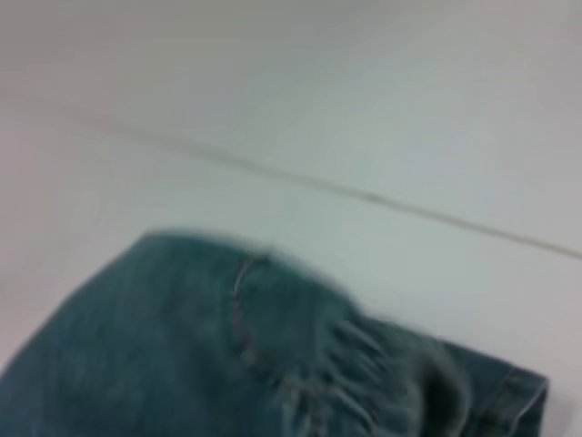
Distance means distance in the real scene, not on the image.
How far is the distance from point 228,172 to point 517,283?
0.245 metres

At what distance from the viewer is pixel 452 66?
0.566m

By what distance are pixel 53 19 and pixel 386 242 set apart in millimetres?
606

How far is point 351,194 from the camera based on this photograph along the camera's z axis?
1.425 ft

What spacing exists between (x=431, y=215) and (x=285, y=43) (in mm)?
326

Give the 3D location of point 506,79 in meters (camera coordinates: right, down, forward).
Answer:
(0.202, -0.136, 0.538)

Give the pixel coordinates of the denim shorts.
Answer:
(227, 363)

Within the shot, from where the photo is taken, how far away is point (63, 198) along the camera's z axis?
46.8 centimetres

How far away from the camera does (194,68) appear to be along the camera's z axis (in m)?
0.616

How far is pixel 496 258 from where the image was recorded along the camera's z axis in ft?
1.218

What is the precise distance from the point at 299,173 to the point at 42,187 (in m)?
0.224

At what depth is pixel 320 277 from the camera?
372 mm

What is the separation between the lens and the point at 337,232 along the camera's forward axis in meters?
0.404

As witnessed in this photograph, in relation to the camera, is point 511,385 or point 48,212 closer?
point 511,385

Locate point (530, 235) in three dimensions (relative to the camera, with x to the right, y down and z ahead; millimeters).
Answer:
(162, 11, 384)

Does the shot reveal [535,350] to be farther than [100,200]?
No

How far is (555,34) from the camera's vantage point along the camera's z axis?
597mm

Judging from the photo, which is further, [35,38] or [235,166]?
[35,38]
